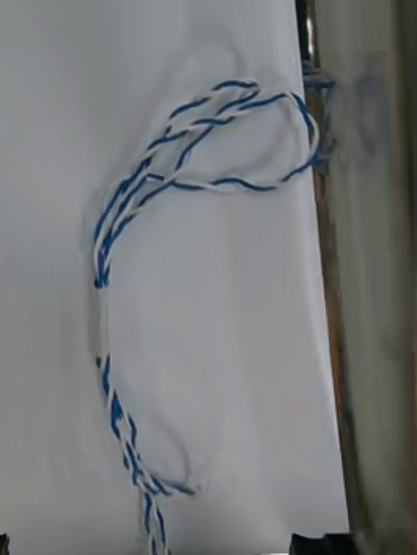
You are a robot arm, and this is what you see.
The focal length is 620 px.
i need the depth for the point at (232, 154)
15.8cm.
What's the depth to the point at (30, 36)?
13.8cm.
Check which of the point at (298, 518) and the point at (173, 24) is farther from the camera.
The point at (298, 518).
